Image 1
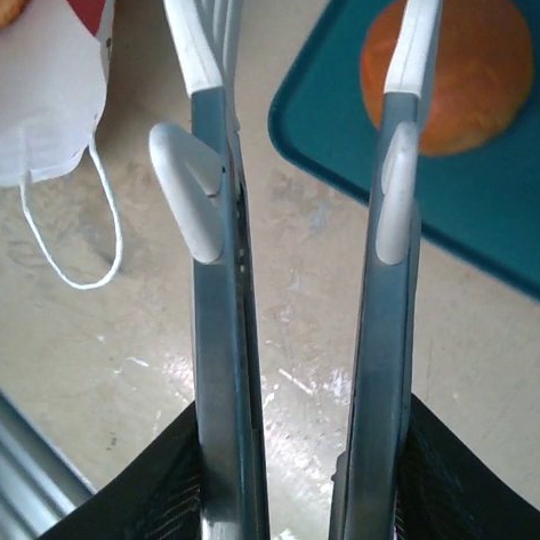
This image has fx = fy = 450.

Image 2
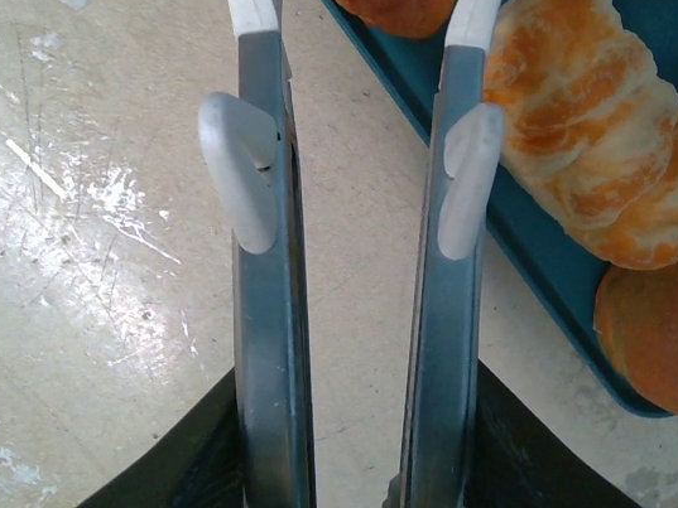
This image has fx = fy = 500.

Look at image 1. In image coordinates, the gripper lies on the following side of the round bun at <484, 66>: left.
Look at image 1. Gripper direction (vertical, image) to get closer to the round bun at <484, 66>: up.
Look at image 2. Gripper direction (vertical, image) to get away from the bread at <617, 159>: down.
